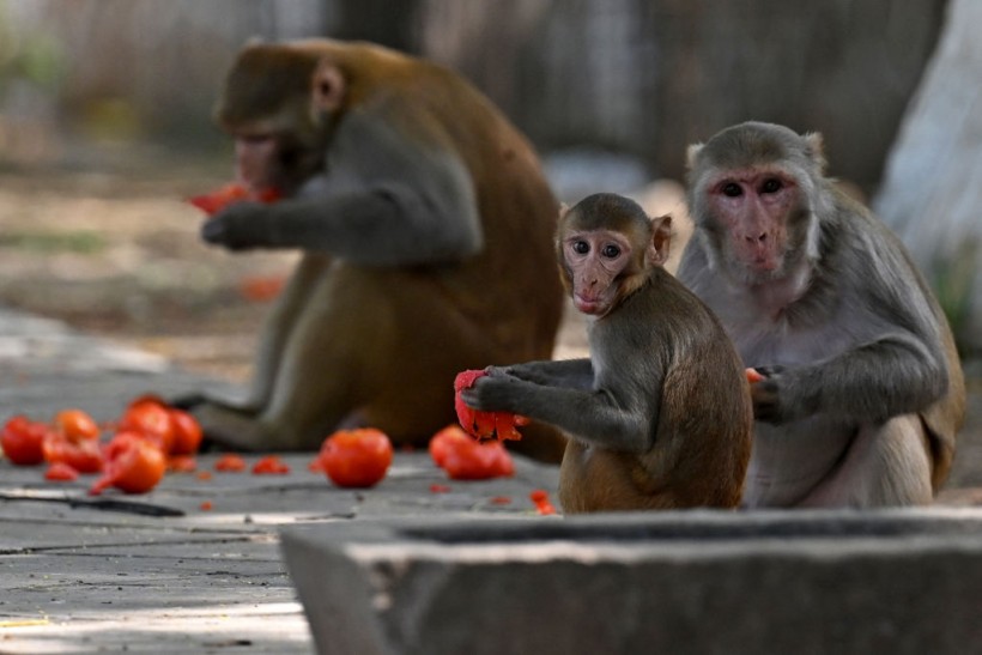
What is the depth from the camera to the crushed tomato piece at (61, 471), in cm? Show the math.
Edge pixels: (44, 474), (79, 474)
Actual size across the line of sight ≈ 12.5 cm
Size in the image = 79 − 44 = 35 px
Focal length ≈ 3940 px
Distance = focal length × actual size ÷ size in the image = 3940 × 12.5 ÷ 35 = 1407.1 cm
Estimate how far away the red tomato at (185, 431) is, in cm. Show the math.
Edge pixels: (182, 409), (182, 455)
Actual size across the line of sight ≈ 17.9 cm
Size in the image = 455 − 409 = 46 px
Distance = focal length × actual size ÷ size in the image = 3940 × 17.9 ÷ 46 = 1533.2 cm
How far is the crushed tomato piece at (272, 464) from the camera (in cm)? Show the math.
Edge pixels: (251, 468), (289, 468)
Actual size across the line of sight ≈ 14.1 cm
Size in the image = 289 − 251 = 38 px
Distance = focal length × actual size ÷ size in the image = 3940 × 14.1 ÷ 38 = 1461.9 cm
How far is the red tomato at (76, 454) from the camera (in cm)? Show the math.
Edge pixels: (42, 446), (103, 458)
Actual size across the line of sight ≈ 22.8 cm
Size in the image = √((103 − 42)² + (458 − 446)²) = 62 px
Distance = focal length × actual size ÷ size in the image = 3940 × 22.8 ÷ 62 = 1448.9 cm
